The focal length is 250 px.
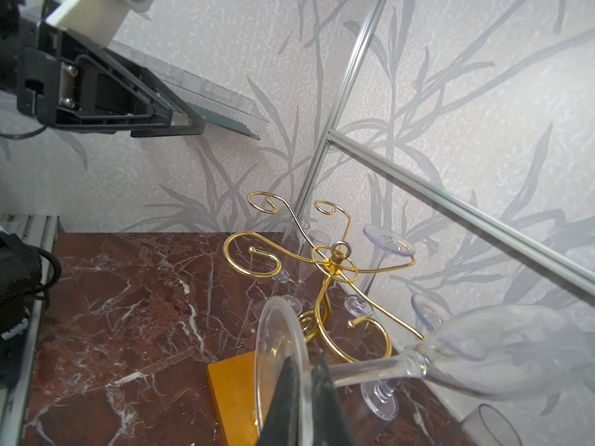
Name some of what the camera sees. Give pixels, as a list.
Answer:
- stem (371, 368)

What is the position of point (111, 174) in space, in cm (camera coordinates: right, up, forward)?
(-47.8, 11.8, 65.4)

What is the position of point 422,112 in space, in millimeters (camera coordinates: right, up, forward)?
(341, 282, 679)

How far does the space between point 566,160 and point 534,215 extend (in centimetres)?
10.6

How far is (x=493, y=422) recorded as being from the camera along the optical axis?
1.774ft

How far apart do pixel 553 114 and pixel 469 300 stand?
397 millimetres

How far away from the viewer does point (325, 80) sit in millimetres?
835

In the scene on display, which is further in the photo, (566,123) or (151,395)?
(566,123)

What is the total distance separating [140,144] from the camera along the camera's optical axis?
65.5 centimetres

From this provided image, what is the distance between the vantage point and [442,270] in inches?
24.91

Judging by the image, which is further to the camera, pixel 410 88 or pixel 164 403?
pixel 410 88

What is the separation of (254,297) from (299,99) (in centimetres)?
59.4

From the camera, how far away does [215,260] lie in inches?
28.06

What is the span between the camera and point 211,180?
0.806 m

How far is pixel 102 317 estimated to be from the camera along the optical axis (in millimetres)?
469

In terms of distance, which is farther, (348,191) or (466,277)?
(348,191)

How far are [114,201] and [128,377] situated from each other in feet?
1.517

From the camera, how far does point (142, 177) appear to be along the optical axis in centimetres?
69.7
